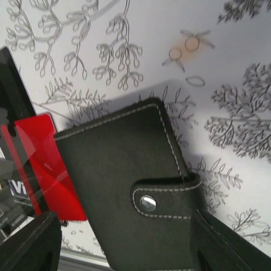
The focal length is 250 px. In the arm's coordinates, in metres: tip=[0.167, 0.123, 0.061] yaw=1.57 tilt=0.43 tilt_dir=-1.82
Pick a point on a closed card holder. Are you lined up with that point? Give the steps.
Closed card holder: pixel (120, 156)
Going straight down, the gripper lands at: (160, 176)
Error right in the image ~ -0.022 m
Error up in the image ~ 0.007 m
Image right, in the arm's axes = (cos(yaw), sin(yaw)) = (cos(1.57), sin(1.57)) = (0.001, 1.000)
Image up, in the arm's axes = (-sin(yaw), cos(yaw)) = (-1.000, 0.001)
Move = error right * image right + error up * image up = -0.022 * (0.001, 1.000) + 0.007 * (-1.000, 0.001) = (-0.007, -0.022) m
New position = tip + move = (0.167, 0.123) + (-0.007, -0.022) = (0.160, 0.101) m
Distance to move = sqrt((-0.007)**2 + (-0.022)**2) = 0.023 m
Lined up (within 0.02 m)? 0.023 >= 0.02, so no
